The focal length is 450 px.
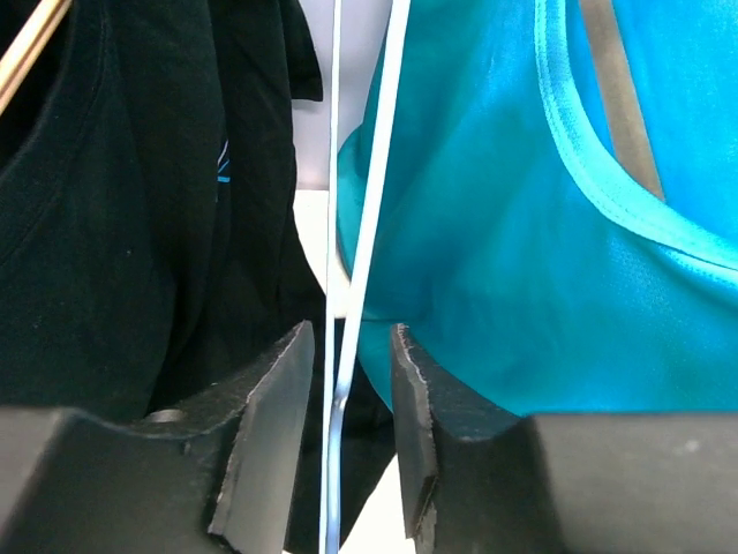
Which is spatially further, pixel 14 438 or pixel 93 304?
pixel 93 304

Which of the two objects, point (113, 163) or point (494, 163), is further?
point (494, 163)

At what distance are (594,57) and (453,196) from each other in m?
0.113

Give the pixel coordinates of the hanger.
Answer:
(339, 381)

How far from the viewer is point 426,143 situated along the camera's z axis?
1.015 feet

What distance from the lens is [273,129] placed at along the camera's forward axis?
1.055ft

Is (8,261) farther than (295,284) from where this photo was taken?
No

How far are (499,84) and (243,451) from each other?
8.24 inches

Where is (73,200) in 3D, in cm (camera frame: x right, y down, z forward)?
(-11.9, -3.4, 17.9)

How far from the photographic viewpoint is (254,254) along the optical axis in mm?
392

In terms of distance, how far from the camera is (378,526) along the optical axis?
41.5 cm

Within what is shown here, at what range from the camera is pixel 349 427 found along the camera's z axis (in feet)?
1.357

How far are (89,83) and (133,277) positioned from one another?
0.311 feet

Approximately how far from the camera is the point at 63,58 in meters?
0.162

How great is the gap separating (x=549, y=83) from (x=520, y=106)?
20mm

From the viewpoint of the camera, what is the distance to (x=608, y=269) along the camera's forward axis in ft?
0.487

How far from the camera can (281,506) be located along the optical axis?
92 millimetres

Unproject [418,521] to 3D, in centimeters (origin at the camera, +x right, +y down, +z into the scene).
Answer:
(0.7, 3.4, 6.4)
